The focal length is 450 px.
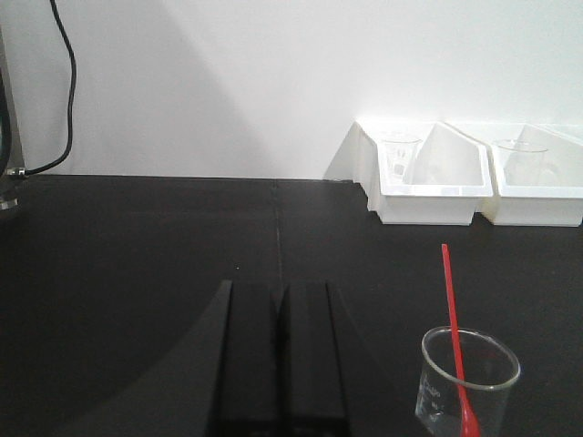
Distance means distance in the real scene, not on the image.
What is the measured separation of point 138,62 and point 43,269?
1.326 ft

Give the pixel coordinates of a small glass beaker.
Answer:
(467, 382)

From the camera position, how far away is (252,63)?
76.7 centimetres

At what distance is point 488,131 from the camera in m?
0.810

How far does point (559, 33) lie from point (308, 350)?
0.883 metres

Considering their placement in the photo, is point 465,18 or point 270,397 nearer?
point 270,397

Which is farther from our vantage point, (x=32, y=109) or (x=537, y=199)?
(x=32, y=109)

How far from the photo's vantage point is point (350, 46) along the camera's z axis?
763 mm

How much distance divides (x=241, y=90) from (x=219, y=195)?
0.190 meters

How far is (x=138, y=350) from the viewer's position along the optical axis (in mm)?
380

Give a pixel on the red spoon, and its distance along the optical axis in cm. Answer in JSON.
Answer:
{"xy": [454, 329], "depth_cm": 30.7}

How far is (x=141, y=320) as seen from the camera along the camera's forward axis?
0.419m

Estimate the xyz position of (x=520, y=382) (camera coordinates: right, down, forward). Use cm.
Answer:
(19.1, 14.7, 36.1)

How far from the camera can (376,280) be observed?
0.501 m

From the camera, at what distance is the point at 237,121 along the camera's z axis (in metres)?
0.800

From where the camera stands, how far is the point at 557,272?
1.744 ft

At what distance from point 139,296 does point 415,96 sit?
0.582 metres

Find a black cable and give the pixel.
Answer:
(71, 96)

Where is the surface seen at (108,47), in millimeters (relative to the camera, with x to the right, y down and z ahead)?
(-284, -251, 751)

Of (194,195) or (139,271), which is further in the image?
(194,195)
